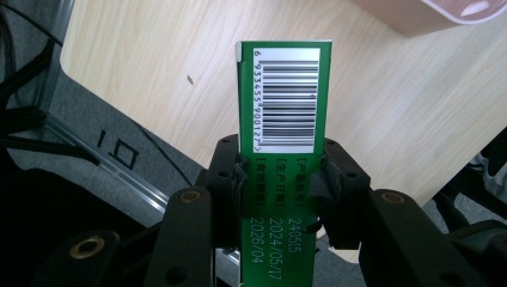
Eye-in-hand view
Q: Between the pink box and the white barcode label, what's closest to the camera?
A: white barcode label
